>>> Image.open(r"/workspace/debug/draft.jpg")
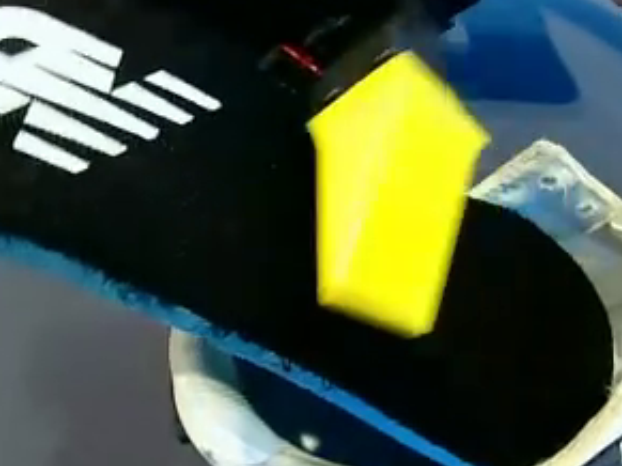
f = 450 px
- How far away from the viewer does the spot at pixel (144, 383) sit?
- 21.7 centimetres.
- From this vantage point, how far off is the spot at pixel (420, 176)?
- 6.7 centimetres.
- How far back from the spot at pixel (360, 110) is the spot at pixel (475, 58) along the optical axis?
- 30.4 centimetres.
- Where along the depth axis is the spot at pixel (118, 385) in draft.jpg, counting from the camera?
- 21.9 centimetres.
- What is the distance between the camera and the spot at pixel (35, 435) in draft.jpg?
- 20.7 centimetres.
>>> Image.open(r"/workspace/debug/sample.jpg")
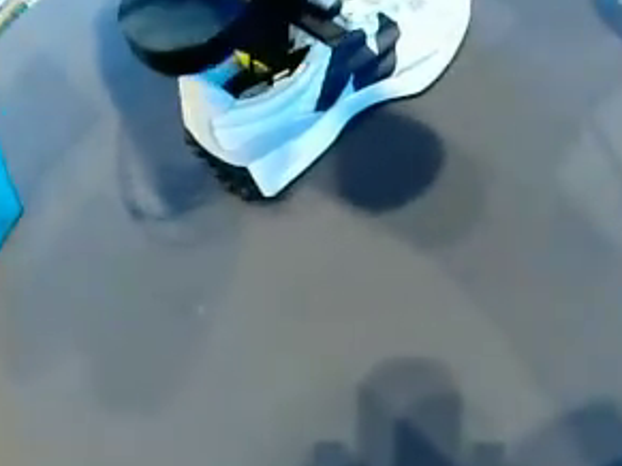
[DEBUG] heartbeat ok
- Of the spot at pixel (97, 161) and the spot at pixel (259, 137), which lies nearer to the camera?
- The spot at pixel (259, 137).
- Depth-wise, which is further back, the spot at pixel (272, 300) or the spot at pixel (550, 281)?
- The spot at pixel (272, 300).
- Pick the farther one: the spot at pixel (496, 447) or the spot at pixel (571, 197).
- The spot at pixel (571, 197).
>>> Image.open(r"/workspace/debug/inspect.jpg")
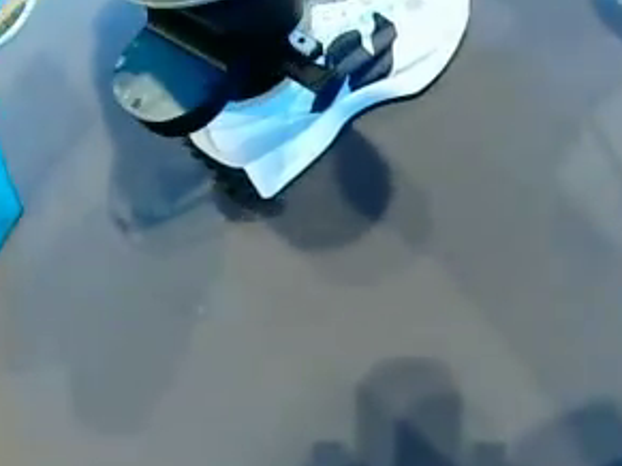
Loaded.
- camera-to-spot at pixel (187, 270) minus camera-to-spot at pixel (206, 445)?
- 6.4 centimetres.
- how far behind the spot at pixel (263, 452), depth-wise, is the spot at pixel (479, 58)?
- 9.6 centimetres.
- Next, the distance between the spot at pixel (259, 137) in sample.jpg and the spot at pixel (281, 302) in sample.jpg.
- 12.1 centimetres.
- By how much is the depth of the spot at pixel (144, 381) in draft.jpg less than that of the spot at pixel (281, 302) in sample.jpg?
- 11.1 centimetres.
